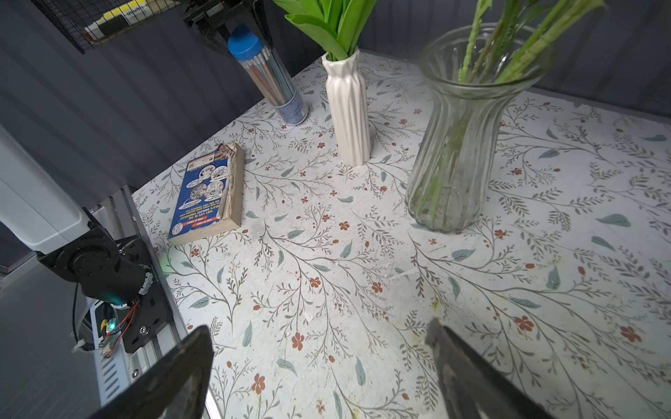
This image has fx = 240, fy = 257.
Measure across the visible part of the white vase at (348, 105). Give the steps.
Real size ≈ 17.3 cm
Edges: (341, 60), (359, 165)
Apparent size = √((359 - 341)² + (165 - 60)²) = 107 px
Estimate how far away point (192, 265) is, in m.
0.41
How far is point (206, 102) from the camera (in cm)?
61.7
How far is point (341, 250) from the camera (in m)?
0.36
